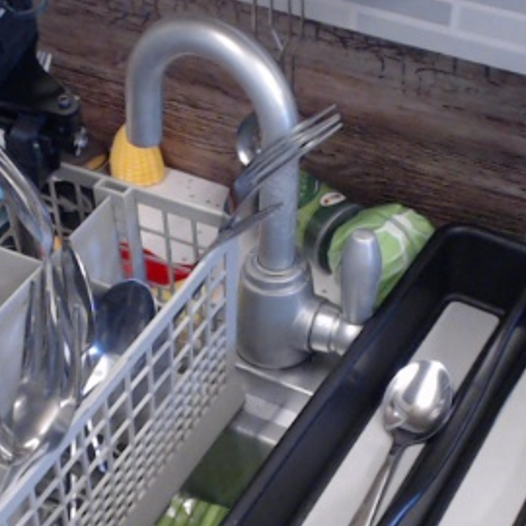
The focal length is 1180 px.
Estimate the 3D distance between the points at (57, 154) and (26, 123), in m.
0.040
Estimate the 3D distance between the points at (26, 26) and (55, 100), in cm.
3.9
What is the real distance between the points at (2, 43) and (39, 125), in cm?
3.9
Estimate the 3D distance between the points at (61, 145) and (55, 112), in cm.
2.3
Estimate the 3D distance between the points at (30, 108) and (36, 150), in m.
0.024
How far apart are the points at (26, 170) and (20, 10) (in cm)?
7.3
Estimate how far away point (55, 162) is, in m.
0.588
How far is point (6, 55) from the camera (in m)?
0.532
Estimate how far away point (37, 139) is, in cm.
54.6
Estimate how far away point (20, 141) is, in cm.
54.3
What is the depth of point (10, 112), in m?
0.552
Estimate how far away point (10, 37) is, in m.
0.529
